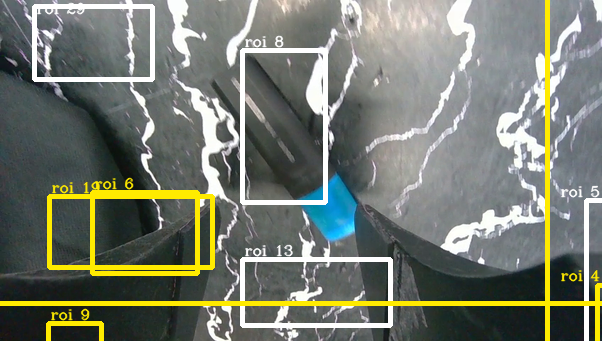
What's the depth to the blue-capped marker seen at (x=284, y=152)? 152 millimetres from the camera.
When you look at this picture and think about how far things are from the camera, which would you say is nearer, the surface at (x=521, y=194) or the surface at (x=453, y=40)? The surface at (x=453, y=40), I think.
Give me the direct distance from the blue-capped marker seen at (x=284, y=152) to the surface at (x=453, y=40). Around 94 millimetres.
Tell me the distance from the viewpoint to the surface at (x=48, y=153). Looks like 140 millimetres.
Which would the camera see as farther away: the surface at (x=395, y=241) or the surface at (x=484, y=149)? The surface at (x=484, y=149) is the farther one.
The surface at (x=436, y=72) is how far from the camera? About 147 millimetres.
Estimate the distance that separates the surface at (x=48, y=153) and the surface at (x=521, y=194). It's about 243 millimetres.
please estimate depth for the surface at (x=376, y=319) I'd estimate 109 millimetres.
